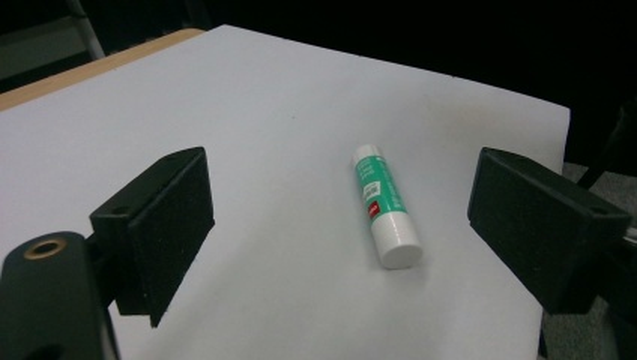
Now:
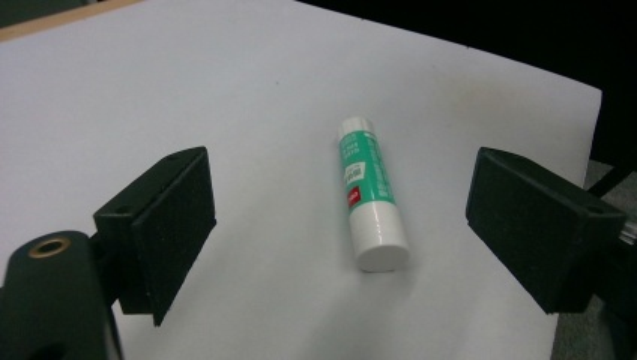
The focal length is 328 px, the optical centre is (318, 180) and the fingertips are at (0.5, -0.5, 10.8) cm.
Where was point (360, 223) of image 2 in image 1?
[381, 230]
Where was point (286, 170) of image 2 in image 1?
[312, 191]
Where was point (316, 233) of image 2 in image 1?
[344, 241]
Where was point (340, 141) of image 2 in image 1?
[356, 165]
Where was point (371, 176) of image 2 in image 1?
[386, 192]
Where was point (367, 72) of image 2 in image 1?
[369, 104]
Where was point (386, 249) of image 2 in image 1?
[405, 249]
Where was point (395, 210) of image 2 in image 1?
[408, 218]
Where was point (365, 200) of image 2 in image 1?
[383, 211]
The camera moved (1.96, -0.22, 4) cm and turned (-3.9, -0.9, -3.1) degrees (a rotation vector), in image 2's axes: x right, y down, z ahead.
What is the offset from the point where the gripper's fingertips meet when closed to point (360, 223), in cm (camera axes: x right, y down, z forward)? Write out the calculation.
Same point in image 1: (381, 230)
Lens distortion: small
Without the rotation = (381, 230) rotated by (3.9, 0.9, 3.1) degrees = (384, 211)
Disparity in x = 384 - 360 = 24 px
Pixels from centre = 384 - 318 = 66 px
Depth = (focal length * move right - pixels from centre * move ahead) / disparity = (328 * 1.96 - 66 * 4) / 24 = (642.88 - 264) / 24 = 378.88 / 24 = 15.8 cm
Right of the camera = (x - centre x) * depth / focal length = (360 - 318) * 15.8 / 328 = 2.0 cm
Down from the camera = (y - centre y) * depth / focal length = (223 - 180) * 15.8 / 328 = 2.1 cm
From the fingertips = (right, down, depth) - fingertips = (2.0, 2.1, 15.8) - (0.5, -0.5, 10.8) = (1.5, 2.6, 5.0) cm
Between the fingers? no
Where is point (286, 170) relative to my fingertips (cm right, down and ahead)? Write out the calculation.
Same point in image 1: (312, 191)
Lens distortion: small
Without the rotation = (312, 191) rotated by (3.9, 0.9, 3.1) degrees = (317, 168)
Disparity in x = 317 - 286 = 31 px
Pixels from centre = 317 - 318 = -1 px
Depth = (focal length * move right - pixels from centre * move ahead) / disparity = (328 * 1.96 - (-1) * 4) / 31 = (642.88 - (-4)) / 31 = 646.88 / 31 = 20.9 cm
Right of the camera = (x - centre x) * depth / focal length = (286 - 318) * 20.9 / 328 = -2.0 cm
Down from the camera = (y - centre y) * depth / focal length = (170 - 180) * 20.9 / 328 = -0.6 cm
From the fingertips = (right, down, depth) - fingertips = (-2.0, -0.6, 20.9) - (0.5, -0.5, 10.8) = (-2.5, -0.1, 10.1) cm
Between the fingers? no
